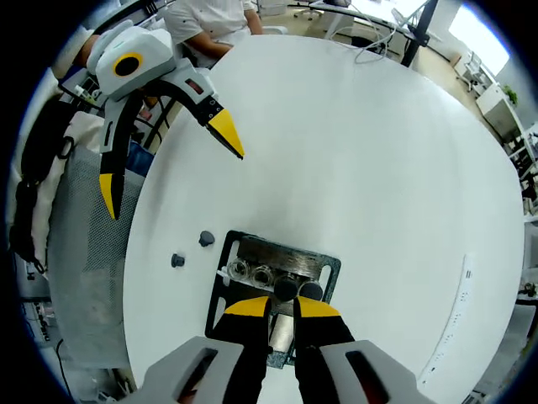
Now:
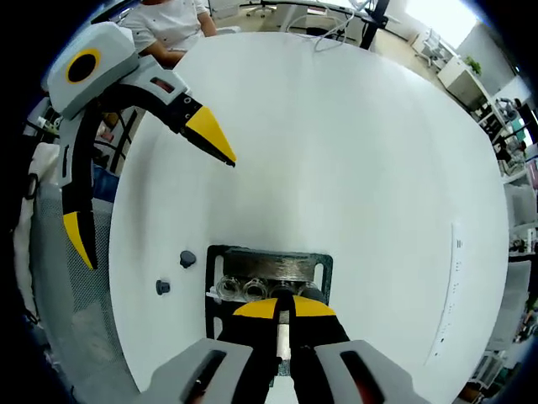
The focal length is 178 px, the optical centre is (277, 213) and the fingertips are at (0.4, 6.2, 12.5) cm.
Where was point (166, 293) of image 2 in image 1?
[180, 267]
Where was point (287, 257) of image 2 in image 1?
[298, 252]
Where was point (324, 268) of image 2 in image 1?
[332, 270]
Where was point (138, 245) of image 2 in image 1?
[161, 219]
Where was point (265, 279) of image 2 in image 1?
[273, 267]
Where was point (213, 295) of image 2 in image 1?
[223, 274]
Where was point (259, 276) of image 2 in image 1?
[268, 264]
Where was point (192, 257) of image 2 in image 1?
[211, 238]
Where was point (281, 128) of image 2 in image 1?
[308, 133]
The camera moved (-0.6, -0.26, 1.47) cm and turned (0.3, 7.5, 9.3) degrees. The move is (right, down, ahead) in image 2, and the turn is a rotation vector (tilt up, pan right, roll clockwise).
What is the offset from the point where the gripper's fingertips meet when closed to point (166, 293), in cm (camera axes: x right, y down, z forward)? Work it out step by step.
In image 1: (180, 267)
Lens distortion: too large to triangulate
Estimated depth ≈ 17.4 cm
Right of the camera ≈ -13.8 cm
Down from the camera ≈ 10.0 cm
From the fingertips = (right, down, depth) − fingertips = (-13.8, 10.0, 17.4) − (0.4, 6.2, 12.5) = (-14.2, 3.8, 4.9) cm
Between the fingers? no
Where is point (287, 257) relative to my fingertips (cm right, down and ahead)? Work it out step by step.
In image 1: (298, 252)
Lens distortion: small
Without the rotation = (298, 252) rotated by (-0.3, -7.5, -9.3) degrees = (281, 251)
Parallax in x = 281 − 287 = -6 px, too small to triangulate
Estimated depth ≈ 15.0 cm
Right of the camera = (x − centre x) × depth ÷ focal length = (287 − 277) × 15.0 ÷ 178 = 0.8 cm
Down from the camera = (y − centre y) × depth ÷ focal length = (257 − 213) × 15.0 ÷ 178 = 3.7 cm
From the fingertips = (right, down, depth) − fingertips = (0.8, 3.7, 15.0) − (0.4, 6.2, 12.5) = (0.4, -2.5, 2.5) cm
Between the fingers? no
